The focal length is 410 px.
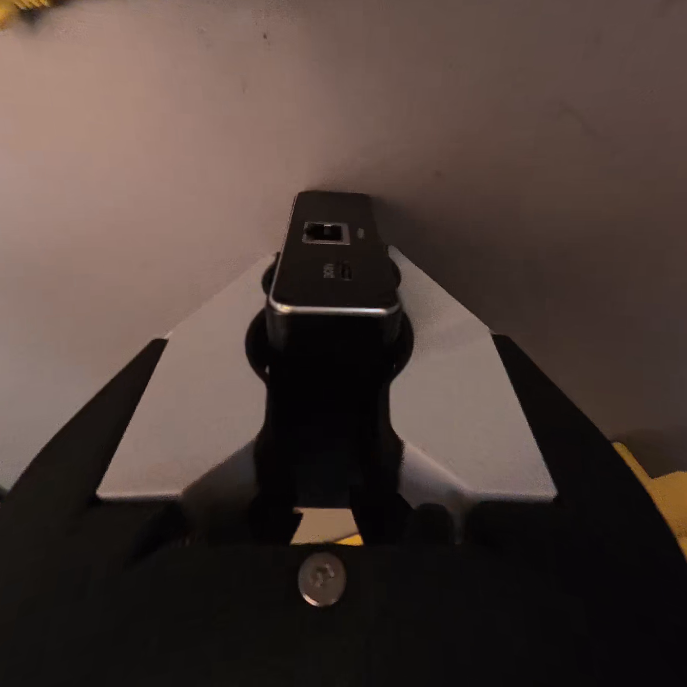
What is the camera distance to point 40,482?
0.068m

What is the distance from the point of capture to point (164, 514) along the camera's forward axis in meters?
0.065

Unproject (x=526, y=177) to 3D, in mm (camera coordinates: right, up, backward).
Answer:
(65, 61, -142)

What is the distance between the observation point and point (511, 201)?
14.8 centimetres

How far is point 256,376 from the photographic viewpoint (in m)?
0.085

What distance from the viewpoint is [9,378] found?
213 mm

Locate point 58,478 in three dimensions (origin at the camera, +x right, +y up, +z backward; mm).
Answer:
(-45, -21, -68)

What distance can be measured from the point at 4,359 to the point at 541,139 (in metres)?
0.260

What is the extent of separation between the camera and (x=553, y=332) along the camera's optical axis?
0.180 m

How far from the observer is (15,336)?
197mm

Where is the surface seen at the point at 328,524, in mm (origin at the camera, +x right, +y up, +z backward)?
(-9, -107, -270)

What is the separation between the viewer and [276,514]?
0.104 meters

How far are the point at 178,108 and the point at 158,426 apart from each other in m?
0.116

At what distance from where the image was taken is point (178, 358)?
0.292 ft

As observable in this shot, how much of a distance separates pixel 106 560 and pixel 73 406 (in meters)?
0.198

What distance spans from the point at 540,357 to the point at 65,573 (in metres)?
0.181
